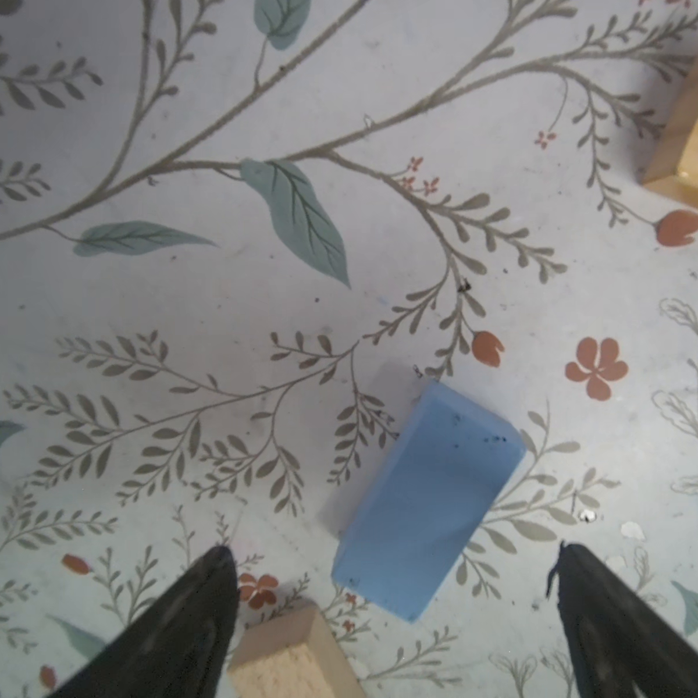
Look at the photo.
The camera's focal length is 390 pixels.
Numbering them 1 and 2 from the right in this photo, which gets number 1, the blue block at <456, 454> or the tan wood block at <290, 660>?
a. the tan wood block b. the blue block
b
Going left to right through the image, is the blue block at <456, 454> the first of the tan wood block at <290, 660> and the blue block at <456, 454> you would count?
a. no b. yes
a
